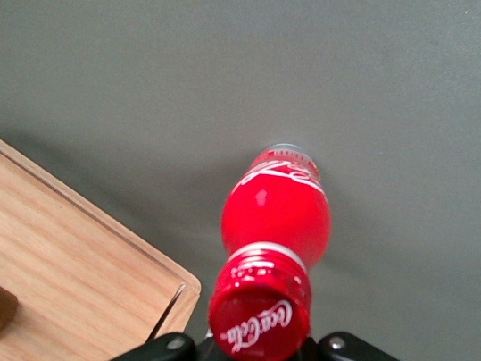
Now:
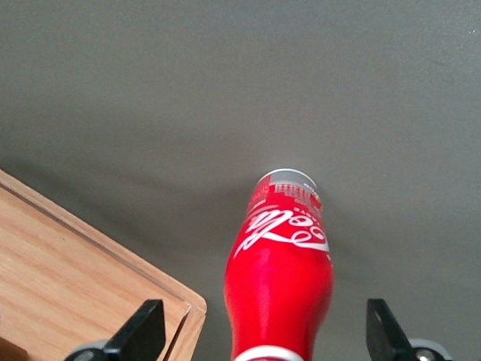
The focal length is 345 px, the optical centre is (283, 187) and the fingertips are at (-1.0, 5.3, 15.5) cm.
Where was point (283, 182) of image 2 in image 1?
[282, 149]
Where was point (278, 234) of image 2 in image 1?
[277, 171]
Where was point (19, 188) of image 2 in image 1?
[18, 158]
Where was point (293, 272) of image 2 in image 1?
[290, 199]
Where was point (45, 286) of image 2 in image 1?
[39, 244]
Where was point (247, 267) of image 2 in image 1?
[245, 194]
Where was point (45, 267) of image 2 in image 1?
[39, 228]
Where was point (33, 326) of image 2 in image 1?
[24, 277]
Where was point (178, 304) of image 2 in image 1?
[172, 279]
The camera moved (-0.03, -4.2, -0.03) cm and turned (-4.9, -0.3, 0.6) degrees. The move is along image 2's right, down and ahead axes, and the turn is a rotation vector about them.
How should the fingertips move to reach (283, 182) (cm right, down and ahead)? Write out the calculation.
In image 1: (282, 149)
Lens distortion: small
With the camera's turn undone = (282, 149) rotated by (4.9, 0.3, -0.6) degrees = (283, 119)
Parallax in y = 119 - 182 = -63 px
Pixels from centre = 119 - 187 = -68 px
Depth = (focal length · move down - pixels from centre · move ahead) / parallax = (345 · (-4.2) - (-68) · (-0.03)) / (-63) = (-1449 - 2.04) / (-63) = -1451.04 / (-63) = 23.0 cm
Right of the camera = (x - centre x) · depth / focal length = (283 - 283) · 23.0 / 345 = 0.0 cm
Down from the camera = (y - centre y) · depth / focal length = (182 - 187) · 23.0 / 345 = -0.3 cm
From the fingertips = (right, down, depth) - fingertips = (0.0, -0.3, 23.0) - (-1.0, 5.3, 15.5) = (1.0, -5.6, 7.5) cm
Between the fingers? no
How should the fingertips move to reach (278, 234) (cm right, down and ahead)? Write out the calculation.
In image 1: (277, 171)
Lens distortion: small
With the camera's turn undone = (277, 171) rotated by (4.9, 0.3, -0.6) degrees = (278, 141)
Parallax in y = 141 - 234 = -93 px
Pixels from centre = 141 - 187 = -46 px
Depth = (focal length · move down - pixels from centre · move ahead) / parallax = (345 · (-4.2) - (-46) · (-0.03)) / (-93) = (-1449 - 1.38) / (-93) = -1450.38 / (-93) = 15.6 cm
Right of the camera = (x - centre x) · depth / focal length = (278 - 283) · 15.6 / 345 = -0.2 cm
Down from the camera = (y - centre y) · depth / focal length = (234 - 187) · 15.6 / 345 = 2.1 cm
From the fingertips = (right, down, depth) - fingertips = (-0.2, 2.1, 15.6) - (-1.0, 5.3, 15.5) = (0.8, -3.2, 0.1) cm
Between the fingers? no
